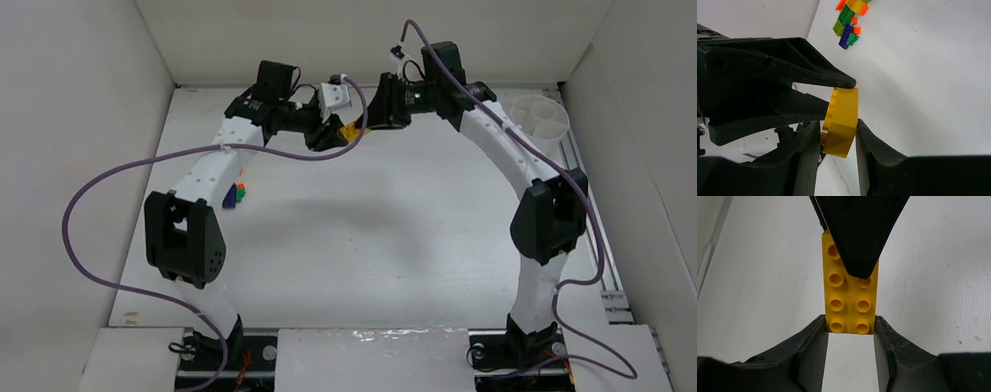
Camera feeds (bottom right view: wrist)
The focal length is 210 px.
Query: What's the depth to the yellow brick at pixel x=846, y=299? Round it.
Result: 13 cm
